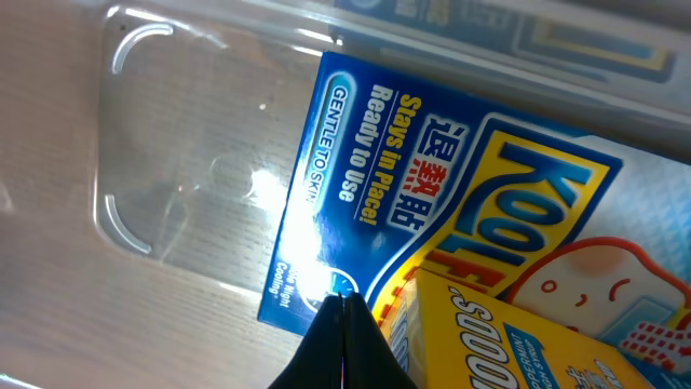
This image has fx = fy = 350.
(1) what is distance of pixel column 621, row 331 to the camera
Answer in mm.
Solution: approximately 116 millimetres
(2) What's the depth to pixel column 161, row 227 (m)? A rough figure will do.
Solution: approximately 0.16 metres
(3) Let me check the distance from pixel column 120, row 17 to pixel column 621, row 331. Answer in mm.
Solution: approximately 213 millimetres
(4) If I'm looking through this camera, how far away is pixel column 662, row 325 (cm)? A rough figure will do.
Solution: approximately 11 centimetres
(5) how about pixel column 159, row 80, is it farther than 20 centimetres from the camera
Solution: no
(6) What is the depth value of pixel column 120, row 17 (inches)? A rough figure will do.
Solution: approximately 5 inches
